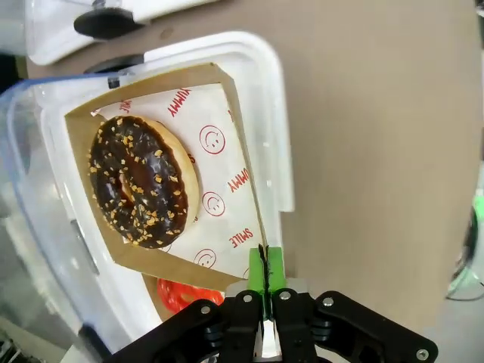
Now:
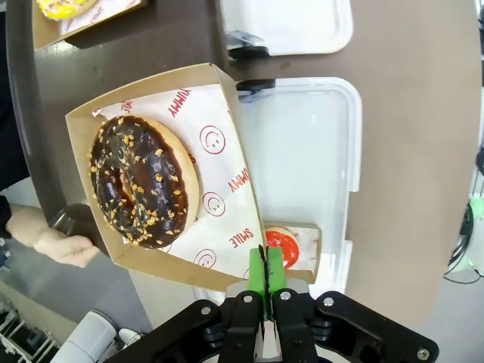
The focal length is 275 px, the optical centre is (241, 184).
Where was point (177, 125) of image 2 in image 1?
moved
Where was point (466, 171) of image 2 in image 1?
[470, 159]
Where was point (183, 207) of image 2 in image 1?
moved
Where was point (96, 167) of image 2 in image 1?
moved
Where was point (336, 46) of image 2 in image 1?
out of view
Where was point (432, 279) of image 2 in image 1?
[429, 312]
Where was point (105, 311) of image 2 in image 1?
hidden
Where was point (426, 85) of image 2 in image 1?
[390, 30]
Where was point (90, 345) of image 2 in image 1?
out of view
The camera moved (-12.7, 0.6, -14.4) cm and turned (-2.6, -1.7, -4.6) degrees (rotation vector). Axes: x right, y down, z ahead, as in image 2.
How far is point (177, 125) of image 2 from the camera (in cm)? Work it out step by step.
In image 1: it moved, so can't triangulate
Depth: about 16.2 cm
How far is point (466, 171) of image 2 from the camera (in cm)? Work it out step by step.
In image 1: (470, 159)
Lens distortion: too large to triangulate
Depth: about 38.1 cm
